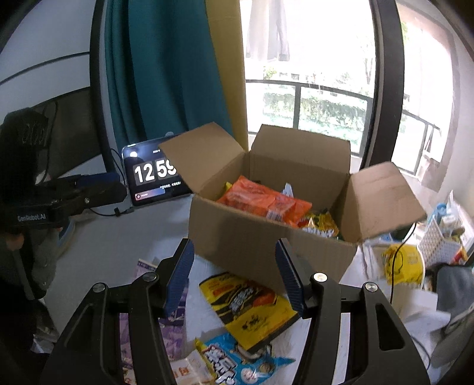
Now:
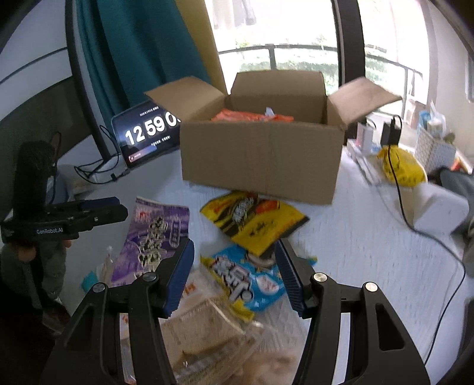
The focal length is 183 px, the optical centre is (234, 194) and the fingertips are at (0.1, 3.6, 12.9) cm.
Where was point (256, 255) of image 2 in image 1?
[244, 349]
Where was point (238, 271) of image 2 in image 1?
[226, 361]
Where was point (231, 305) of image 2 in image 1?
out of view
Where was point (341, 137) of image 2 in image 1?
[353, 253]
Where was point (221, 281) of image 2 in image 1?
[210, 366]
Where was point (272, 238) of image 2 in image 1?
[262, 336]
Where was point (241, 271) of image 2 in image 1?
[229, 362]
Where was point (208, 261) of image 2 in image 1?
[201, 347]
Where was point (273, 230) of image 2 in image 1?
[264, 327]
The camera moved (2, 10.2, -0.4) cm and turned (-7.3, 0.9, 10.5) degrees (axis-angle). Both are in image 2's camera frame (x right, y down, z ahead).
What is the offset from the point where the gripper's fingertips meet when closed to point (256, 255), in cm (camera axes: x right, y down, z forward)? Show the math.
Same point in image 1: (244, 349)
Lens distortion: too large to triangulate
Depth ~ 20.6 cm
Right of the camera ~ 2.6 cm
Down from the camera ~ 7.3 cm
Offset = (right, down, depth) - fingertips = (2.6, 7.3, 20.6) - (0.1, 3.6, 12.9) = (2.5, 3.7, 7.7) cm
Between the fingers? no
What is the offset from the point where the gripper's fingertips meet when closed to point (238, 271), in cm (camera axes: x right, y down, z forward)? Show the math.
Same point in image 1: (226, 361)
Lens distortion: too large to triangulate
Depth ~ 18.4 cm
Right of the camera ~ 0.4 cm
Down from the camera ~ 8.3 cm
Offset = (right, down, depth) - fingertips = (0.4, 8.3, 18.4) - (0.1, 3.6, 12.9) = (0.3, 4.7, 5.5) cm
Between the fingers? no
